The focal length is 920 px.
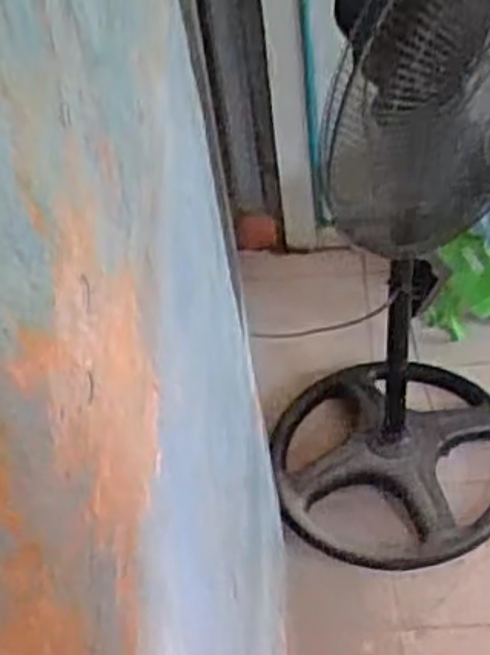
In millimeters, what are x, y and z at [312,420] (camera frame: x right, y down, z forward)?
(132, 181, 1785)

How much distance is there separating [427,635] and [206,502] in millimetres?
835

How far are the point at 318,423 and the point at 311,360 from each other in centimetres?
16.7

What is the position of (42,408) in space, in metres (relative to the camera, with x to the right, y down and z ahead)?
(-0.085, 0.035, 0.398)

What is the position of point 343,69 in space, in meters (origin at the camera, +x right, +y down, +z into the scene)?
(0.105, -0.263, 1.016)

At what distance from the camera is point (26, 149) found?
1.368 ft

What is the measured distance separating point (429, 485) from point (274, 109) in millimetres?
898

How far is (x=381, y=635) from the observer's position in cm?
148.6

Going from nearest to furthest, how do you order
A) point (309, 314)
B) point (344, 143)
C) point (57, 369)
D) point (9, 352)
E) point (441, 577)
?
point (9, 352) → point (57, 369) → point (344, 143) → point (441, 577) → point (309, 314)

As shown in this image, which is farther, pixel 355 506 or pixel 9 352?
pixel 355 506

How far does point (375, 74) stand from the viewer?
1025 millimetres

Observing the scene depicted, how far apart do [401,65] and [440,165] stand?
17.2 cm

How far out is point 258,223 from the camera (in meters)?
2.212

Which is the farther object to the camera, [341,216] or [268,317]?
[268,317]

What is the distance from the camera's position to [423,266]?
4.595ft

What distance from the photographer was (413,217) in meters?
1.226

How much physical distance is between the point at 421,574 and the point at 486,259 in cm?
60.4

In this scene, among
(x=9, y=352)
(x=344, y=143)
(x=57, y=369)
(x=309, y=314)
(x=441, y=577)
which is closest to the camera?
(x=9, y=352)

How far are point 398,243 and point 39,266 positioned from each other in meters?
0.885

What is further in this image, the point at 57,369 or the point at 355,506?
the point at 355,506

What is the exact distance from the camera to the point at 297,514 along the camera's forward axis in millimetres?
1648

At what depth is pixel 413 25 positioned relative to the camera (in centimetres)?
100.2

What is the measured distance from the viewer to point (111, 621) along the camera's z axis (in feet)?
1.555
